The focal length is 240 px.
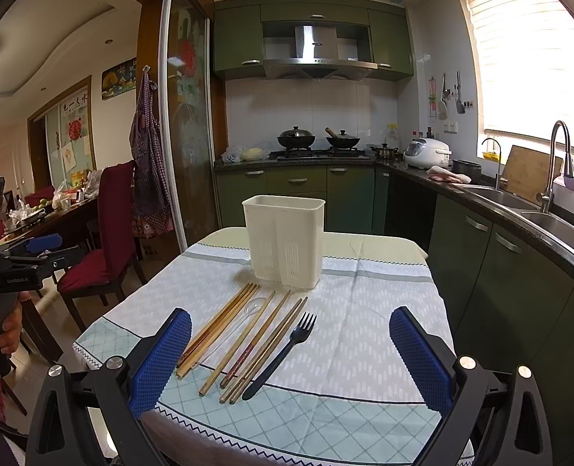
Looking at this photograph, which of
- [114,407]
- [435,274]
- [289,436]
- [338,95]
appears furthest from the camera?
[338,95]

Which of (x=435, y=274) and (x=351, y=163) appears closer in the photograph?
(x=435, y=274)

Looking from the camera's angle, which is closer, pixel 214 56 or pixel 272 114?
pixel 214 56

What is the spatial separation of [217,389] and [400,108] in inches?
102.92

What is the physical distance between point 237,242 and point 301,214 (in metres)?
0.325

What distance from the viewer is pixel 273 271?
473 millimetres

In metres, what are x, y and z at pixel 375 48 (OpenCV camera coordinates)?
(0.755, -1.611, 1.566)

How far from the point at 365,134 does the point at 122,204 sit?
7.196 feet

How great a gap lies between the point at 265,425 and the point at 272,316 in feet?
0.630

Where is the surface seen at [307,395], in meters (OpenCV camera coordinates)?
(0.025, 0.194, 0.245)

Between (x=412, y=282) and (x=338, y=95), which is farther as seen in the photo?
(x=338, y=95)

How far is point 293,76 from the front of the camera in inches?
77.67

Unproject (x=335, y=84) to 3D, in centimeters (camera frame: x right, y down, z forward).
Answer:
(47.3, -147.1, 205.5)

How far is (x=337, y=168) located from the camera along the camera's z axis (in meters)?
1.841

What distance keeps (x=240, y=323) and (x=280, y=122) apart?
2.186 m

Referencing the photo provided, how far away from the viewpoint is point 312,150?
6.876 ft

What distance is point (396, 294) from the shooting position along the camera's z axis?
413 millimetres

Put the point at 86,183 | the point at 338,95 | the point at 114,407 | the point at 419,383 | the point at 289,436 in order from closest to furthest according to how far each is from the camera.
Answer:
the point at 114,407
the point at 419,383
the point at 289,436
the point at 86,183
the point at 338,95

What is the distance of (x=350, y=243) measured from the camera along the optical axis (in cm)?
62.7

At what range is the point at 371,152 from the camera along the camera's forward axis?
6.840ft

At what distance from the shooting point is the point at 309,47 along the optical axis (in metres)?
1.663

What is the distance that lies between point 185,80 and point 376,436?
1.745 m

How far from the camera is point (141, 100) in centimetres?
110.3
